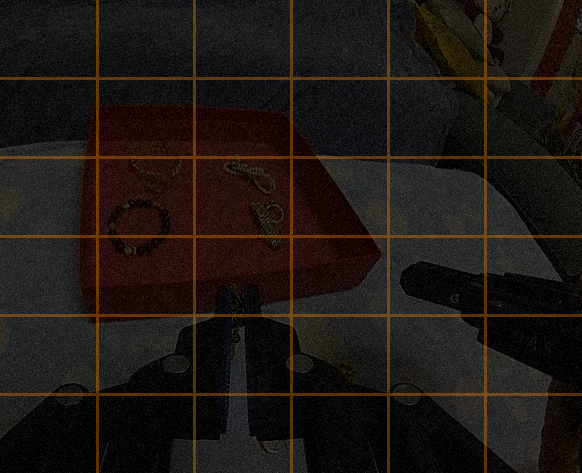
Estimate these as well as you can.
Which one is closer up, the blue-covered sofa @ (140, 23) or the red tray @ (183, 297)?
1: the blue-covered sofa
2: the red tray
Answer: 2: the red tray
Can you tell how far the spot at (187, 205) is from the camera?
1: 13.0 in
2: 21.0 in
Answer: 1: 13.0 in
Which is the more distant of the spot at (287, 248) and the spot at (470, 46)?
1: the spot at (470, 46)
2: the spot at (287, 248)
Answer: 1: the spot at (470, 46)
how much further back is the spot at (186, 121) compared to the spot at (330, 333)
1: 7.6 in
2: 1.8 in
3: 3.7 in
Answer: 3: 3.7 in
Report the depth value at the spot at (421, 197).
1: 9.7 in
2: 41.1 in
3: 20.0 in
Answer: 3: 20.0 in
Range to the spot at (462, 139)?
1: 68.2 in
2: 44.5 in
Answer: 2: 44.5 in
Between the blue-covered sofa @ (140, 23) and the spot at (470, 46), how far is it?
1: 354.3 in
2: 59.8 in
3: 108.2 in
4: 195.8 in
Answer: 2: 59.8 in
